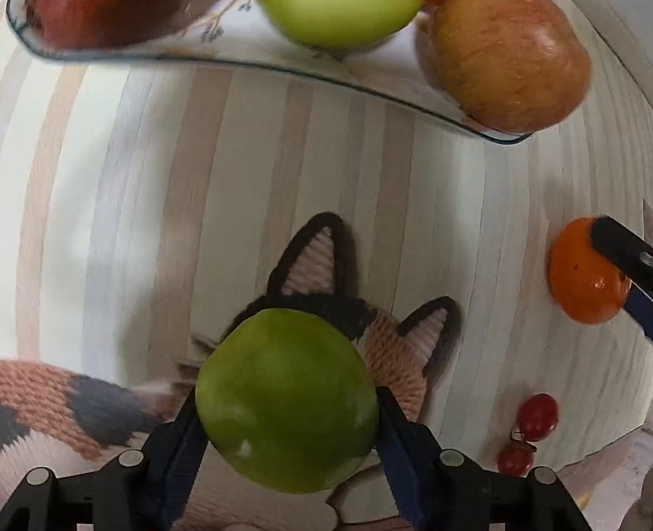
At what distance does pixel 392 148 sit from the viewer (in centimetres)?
13.8

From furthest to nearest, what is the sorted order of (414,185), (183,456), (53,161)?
(414,185)
(53,161)
(183,456)

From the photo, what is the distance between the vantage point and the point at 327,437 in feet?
0.258

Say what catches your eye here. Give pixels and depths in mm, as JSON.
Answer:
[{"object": "plate", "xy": [232, 51], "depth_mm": 107}, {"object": "green apple", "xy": [287, 401], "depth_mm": 77}, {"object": "cat-shaped mat", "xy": [79, 415], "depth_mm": 101}]

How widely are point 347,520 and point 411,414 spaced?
6.9 centimetres

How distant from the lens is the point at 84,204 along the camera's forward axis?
102 millimetres

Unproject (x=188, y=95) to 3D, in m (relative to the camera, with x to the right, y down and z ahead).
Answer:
(-0.052, -0.069, 0.112)

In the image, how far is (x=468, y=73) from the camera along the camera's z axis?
0.099 metres

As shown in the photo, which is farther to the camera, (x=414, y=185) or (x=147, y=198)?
(x=414, y=185)

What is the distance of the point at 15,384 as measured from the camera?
9.1 cm

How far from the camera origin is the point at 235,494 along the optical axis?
122 millimetres

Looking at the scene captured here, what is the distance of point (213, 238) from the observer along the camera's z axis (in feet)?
0.386

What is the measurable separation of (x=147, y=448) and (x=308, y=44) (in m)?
0.151

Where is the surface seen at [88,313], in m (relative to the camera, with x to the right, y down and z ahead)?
(-0.090, 0.016, 0.103)

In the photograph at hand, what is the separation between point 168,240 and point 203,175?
2.8 centimetres

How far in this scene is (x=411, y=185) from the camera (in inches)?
5.56

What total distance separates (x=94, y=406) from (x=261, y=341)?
0.282 feet

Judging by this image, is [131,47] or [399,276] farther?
[399,276]
